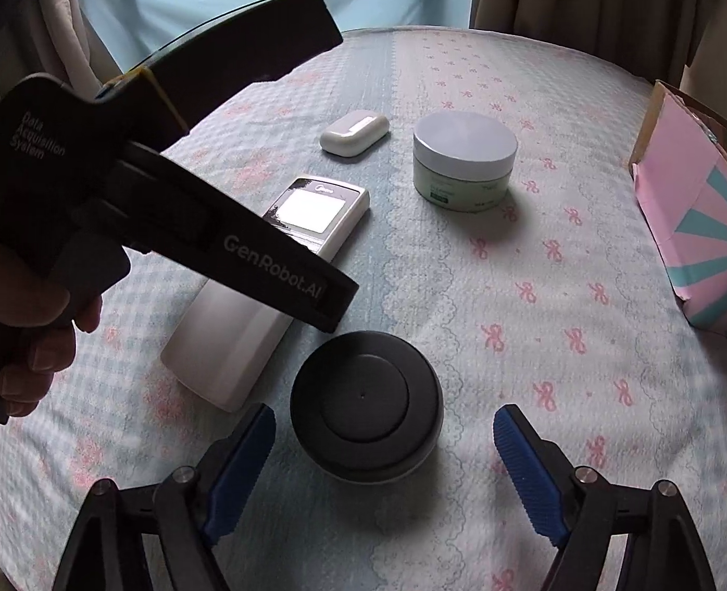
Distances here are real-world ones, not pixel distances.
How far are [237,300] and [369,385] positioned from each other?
0.308 ft

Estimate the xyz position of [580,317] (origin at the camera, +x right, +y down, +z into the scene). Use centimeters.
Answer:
(11.9, 1.0, 14.7)

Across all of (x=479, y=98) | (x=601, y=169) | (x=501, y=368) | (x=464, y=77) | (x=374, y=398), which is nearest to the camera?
(x=374, y=398)

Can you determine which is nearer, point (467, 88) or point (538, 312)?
point (538, 312)

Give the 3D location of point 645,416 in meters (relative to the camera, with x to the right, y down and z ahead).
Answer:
(0.146, 0.059, 0.109)

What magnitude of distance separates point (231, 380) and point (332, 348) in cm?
6.2

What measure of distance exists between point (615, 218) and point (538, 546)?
0.719 ft

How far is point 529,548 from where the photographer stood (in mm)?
90

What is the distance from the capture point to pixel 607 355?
0.132 metres

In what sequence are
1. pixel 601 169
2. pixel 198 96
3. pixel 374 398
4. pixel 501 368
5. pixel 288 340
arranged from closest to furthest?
1. pixel 198 96
2. pixel 374 398
3. pixel 501 368
4. pixel 288 340
5. pixel 601 169

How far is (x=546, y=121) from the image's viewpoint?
0.246 metres

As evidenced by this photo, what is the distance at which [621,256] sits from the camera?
16.1 cm

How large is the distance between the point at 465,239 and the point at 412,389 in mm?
118

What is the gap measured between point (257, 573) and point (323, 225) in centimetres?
18.6

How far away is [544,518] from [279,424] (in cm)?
12.0

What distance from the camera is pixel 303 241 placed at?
178 mm

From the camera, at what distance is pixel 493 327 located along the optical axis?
0.153 m

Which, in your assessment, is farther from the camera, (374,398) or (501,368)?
(501,368)

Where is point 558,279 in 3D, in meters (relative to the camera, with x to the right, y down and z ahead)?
(0.113, -0.012, 0.162)

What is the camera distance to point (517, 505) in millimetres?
103

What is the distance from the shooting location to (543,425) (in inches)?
4.77

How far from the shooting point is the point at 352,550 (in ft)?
0.335
